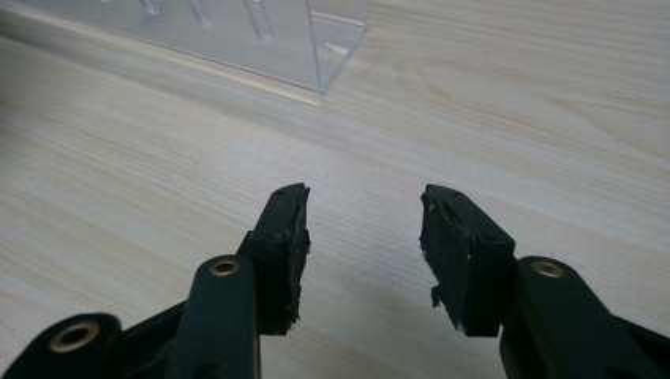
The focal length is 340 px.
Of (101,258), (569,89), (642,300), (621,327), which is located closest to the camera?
(621,327)

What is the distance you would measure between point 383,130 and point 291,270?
0.373ft

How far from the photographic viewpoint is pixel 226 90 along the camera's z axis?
19.6 cm

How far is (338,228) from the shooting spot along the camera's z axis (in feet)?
0.488

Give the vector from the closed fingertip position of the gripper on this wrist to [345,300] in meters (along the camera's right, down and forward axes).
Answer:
(-0.005, 0.037, 0.021)

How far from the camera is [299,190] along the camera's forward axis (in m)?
0.096

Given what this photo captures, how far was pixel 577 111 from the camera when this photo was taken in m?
0.171

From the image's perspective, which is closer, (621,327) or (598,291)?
(621,327)

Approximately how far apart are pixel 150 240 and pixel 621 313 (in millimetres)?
189

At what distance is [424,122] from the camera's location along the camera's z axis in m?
0.174

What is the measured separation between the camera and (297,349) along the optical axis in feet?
0.412

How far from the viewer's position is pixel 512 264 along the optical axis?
7.0 cm

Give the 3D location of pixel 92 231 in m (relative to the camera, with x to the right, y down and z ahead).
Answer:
(-0.111, 0.019, 0.157)

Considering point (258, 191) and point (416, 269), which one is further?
point (258, 191)

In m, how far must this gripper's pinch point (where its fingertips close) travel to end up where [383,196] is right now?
0.044

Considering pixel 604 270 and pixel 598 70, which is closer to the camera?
pixel 604 270

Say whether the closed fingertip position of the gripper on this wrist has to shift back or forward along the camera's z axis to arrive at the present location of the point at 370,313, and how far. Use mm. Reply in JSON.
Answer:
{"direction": "forward", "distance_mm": 18}

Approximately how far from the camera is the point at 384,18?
218 mm

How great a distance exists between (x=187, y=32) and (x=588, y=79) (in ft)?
0.727

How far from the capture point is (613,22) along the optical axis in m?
0.201

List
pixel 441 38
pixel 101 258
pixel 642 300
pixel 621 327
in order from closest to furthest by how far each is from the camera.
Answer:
pixel 621 327 → pixel 642 300 → pixel 101 258 → pixel 441 38

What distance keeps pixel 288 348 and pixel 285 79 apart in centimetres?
13.7

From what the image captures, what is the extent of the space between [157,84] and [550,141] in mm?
216

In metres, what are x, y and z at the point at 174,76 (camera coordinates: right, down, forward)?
(-0.096, -0.068, 0.206)

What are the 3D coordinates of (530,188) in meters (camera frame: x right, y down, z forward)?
(0.087, 0.000, 0.151)

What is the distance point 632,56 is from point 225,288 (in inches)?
9.41

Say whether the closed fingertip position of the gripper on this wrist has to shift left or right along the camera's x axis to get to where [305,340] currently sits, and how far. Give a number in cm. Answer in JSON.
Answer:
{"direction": "left", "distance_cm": 1.9}
